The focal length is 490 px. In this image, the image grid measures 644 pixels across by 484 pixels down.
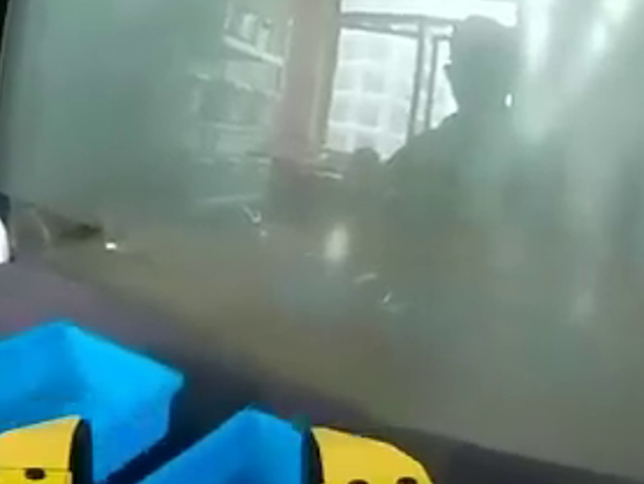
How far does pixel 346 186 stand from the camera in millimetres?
429

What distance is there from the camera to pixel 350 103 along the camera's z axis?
16.34 inches

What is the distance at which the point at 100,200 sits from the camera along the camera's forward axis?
0.546m

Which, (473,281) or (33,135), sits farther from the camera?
(33,135)

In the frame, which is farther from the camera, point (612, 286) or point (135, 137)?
point (135, 137)

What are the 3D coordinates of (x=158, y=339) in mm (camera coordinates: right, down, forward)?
(-161, 101, 471)

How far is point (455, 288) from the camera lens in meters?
0.406

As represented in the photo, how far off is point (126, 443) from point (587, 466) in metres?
0.381

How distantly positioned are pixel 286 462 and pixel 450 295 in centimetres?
20.0

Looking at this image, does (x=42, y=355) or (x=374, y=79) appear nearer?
(x=42, y=355)

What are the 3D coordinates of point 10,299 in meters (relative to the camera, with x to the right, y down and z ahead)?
(-0.335, 0.071, 0.456)

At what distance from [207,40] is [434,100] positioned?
0.237m

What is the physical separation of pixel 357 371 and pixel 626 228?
27.1 cm

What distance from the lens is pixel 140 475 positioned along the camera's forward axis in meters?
0.273

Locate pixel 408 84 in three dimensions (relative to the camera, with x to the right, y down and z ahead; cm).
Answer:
(7.7, -12.8, 39.3)

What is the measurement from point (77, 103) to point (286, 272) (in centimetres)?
34.4

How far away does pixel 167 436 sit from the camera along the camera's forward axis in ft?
1.047

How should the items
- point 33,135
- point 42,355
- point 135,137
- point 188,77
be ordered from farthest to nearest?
point 33,135 → point 135,137 → point 188,77 → point 42,355

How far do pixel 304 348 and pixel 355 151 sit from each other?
0.631ft

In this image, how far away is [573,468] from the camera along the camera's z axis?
1.182 feet

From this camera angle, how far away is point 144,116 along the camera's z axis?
0.502 m

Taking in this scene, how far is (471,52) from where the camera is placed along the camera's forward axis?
0.369 meters

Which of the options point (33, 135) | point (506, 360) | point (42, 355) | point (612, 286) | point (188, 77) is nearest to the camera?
point (42, 355)
